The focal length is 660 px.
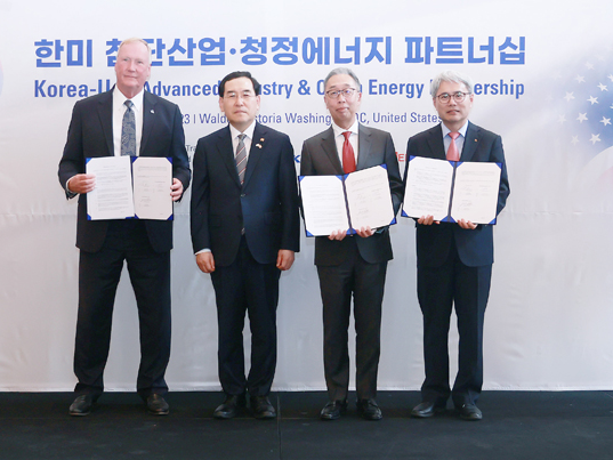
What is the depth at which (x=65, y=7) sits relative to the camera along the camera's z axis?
13.0 feet

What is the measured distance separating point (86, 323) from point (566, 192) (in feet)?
9.51

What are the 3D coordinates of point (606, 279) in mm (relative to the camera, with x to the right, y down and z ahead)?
(1824, 299, 4111)

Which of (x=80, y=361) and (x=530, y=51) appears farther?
(x=530, y=51)

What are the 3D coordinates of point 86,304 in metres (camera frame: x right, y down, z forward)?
(-1.15, 0.39, 3.41)

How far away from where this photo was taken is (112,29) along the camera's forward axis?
3.97 metres

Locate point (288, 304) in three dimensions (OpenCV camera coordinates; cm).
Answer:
(-11, 46, 408)

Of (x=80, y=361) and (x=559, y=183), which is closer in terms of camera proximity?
(x=80, y=361)

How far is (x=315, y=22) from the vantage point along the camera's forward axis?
401cm

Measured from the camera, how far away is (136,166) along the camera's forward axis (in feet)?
10.7

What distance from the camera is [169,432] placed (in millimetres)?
3139

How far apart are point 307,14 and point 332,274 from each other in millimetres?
1697

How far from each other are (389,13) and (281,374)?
90.4 inches

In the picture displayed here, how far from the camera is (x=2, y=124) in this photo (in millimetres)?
3972

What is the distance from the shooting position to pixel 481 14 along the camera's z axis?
13.3 ft

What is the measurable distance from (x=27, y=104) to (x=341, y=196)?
2.11 metres

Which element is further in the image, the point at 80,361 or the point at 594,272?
the point at 594,272

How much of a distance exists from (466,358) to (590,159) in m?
1.58

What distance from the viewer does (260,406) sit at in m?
3.34

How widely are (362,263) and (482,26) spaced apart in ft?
5.83

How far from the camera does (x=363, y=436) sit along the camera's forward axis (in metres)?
3.08
